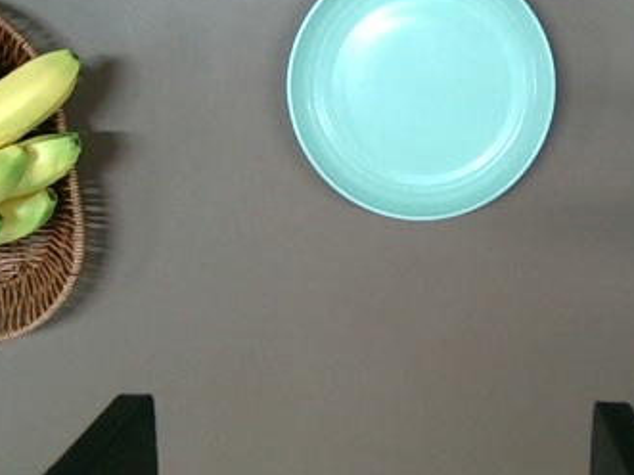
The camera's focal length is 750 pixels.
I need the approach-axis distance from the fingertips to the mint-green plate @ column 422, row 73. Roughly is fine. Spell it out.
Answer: forty-one centimetres
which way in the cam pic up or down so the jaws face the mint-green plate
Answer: up
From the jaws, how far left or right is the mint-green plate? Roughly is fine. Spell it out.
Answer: right one centimetre
